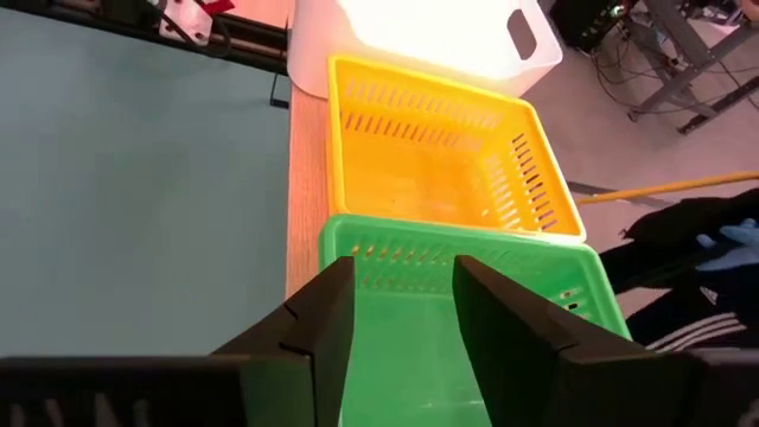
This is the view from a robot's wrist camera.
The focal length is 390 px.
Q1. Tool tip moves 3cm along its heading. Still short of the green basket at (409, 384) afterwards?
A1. yes

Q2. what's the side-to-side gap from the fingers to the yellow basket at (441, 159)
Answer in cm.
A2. right 3.8cm

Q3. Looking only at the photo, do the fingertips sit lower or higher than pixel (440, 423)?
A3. higher

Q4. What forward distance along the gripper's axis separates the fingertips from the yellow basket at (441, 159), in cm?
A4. 19.4cm

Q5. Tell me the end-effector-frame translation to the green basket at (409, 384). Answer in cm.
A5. right 0.7cm, down 10.2cm, forward 6.4cm

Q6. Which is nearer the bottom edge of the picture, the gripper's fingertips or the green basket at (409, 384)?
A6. the green basket at (409, 384)

